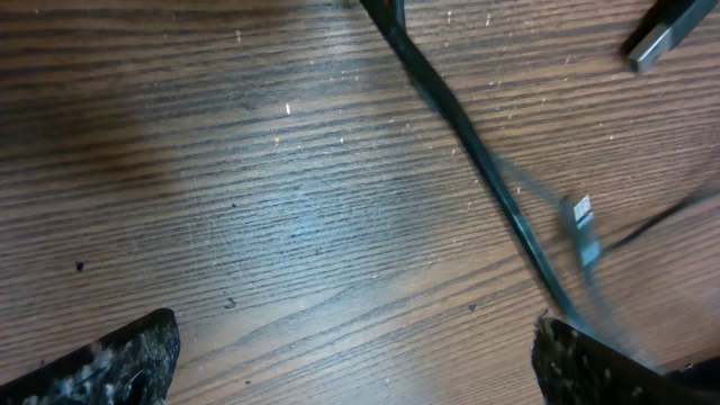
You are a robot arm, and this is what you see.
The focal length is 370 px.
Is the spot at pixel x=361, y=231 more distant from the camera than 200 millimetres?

no

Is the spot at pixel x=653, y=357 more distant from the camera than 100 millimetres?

yes

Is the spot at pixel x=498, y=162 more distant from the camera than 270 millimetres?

no

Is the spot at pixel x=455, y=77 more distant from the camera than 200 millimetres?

no

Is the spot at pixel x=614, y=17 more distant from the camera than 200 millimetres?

no

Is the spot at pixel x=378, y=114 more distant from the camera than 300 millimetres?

no

